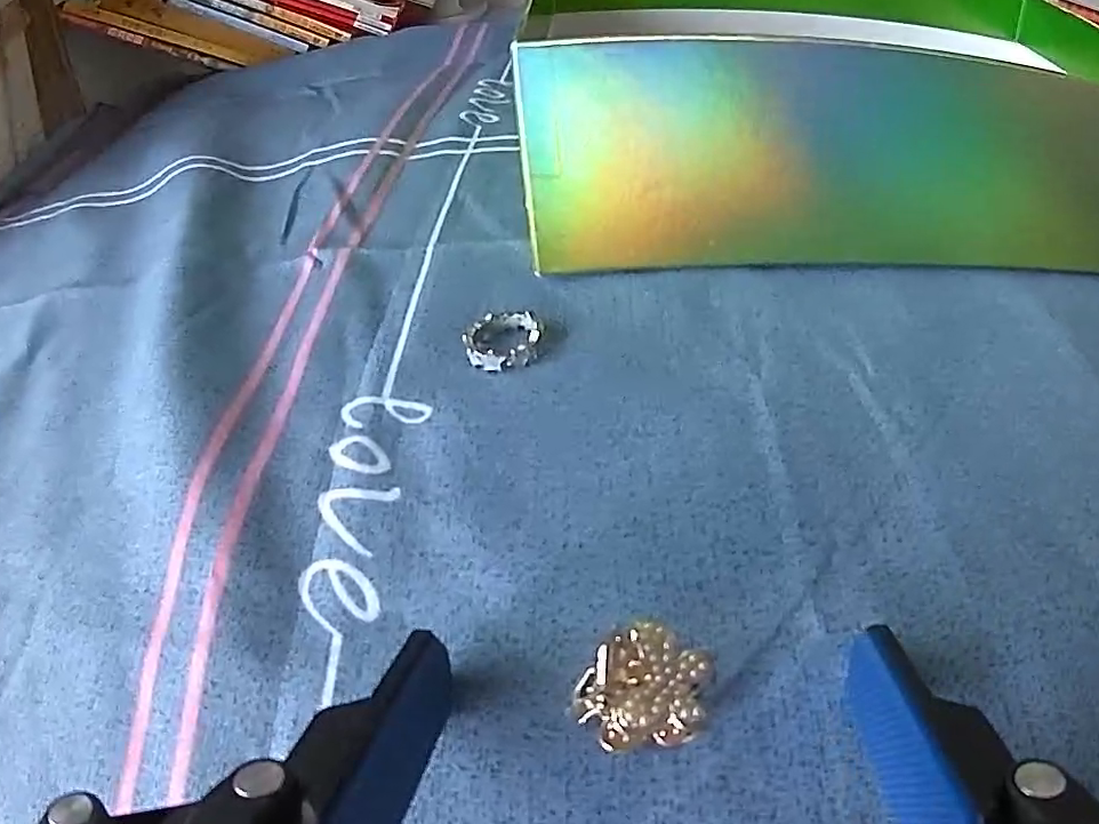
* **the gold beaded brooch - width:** 21 millimeters
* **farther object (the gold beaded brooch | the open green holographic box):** the open green holographic box
